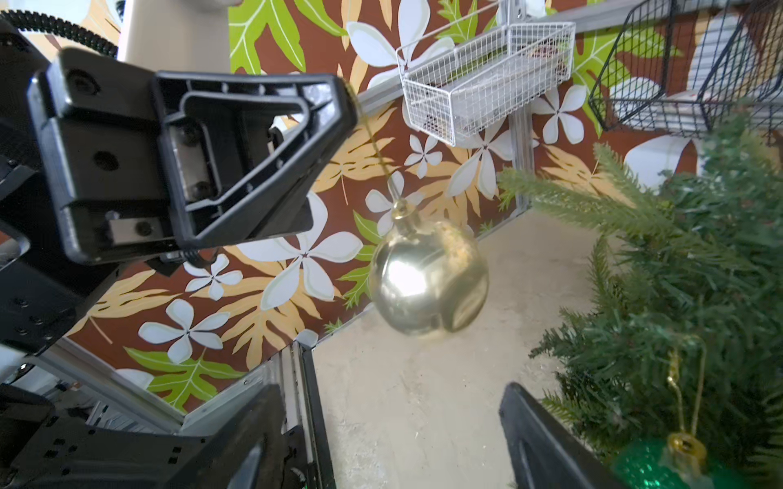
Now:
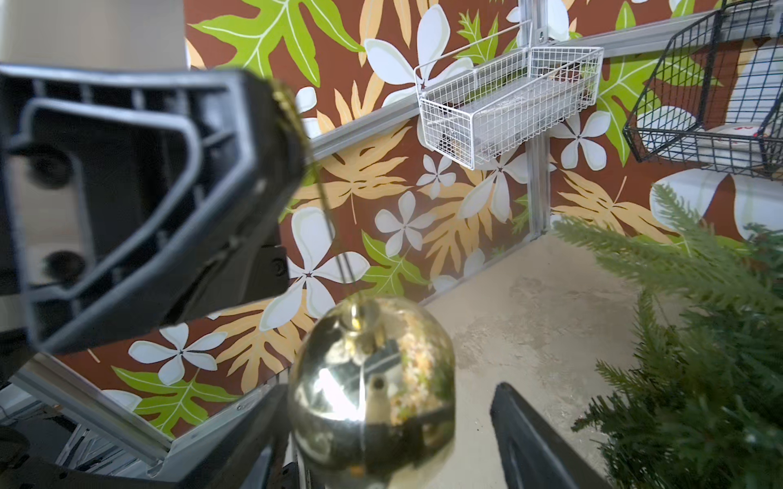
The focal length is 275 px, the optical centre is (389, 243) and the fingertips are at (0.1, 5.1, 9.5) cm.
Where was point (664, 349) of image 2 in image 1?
[612, 290]
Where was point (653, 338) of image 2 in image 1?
[603, 282]
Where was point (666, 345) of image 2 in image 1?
[613, 287]
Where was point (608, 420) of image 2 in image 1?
[558, 346]
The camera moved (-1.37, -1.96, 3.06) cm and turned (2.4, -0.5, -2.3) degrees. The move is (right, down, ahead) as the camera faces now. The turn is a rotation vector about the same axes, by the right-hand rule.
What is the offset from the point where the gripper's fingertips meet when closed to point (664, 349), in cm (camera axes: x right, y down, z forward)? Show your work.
In image 1: (612, 290)
Lens distortion: small
Corrected for the turn = (612, 290) rotated by (-2.4, 0.5, 2.3) degrees = (616, 311)
Shift in x = 616 − 664 = -48 px
Pixels from centre = 616 − 389 = 227 px
Depth = (focal length × move right − pixels from centre × move ahead) ÷ shift = (275 × (-1.37) − 227 × 3.06) ÷ (-48) = (-376.75 − 694.62) ÷ (-48) = -1071.37 ÷ (-48) = 22.3 cm
Right of the camera ≈ 22.4 cm
Down from the camera ≈ 8.0 cm
Offset = (right, down, depth) − fingertips = (22.4, 8.0, 22.3) − (0.1, 5.1, 9.5) = (22.3, 2.9, 12.8) cm
Between the fingers? no
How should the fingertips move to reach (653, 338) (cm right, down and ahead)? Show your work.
In image 1: (603, 282)
Lens distortion: small
Corrected for the turn = (603, 282) rotated by (-2.4, 0.5, 2.3) degrees = (607, 303)
Shift in x = 607 − 653 = -46 px
Pixels from centre = 607 − 389 = 218 px
Depth = (focal length × move right − pixels from centre × move ahead) ÷ shift = (275 × (-1.37) − 218 × 3.06) ÷ (-46) = (-376.75 − 667.08) ÷ (-46) = -1043.83 ÷ (-46) = 22.7 cm
Right of the camera ≈ 21.8 cm
Down from the camera ≈ 7.3 cm
Offset = (right, down, depth) − fingertips = (21.8, 7.3, 22.7) − (0.1, 5.1, 9.5) = (21.7, 2.2, 13.2) cm
Between the fingers? no
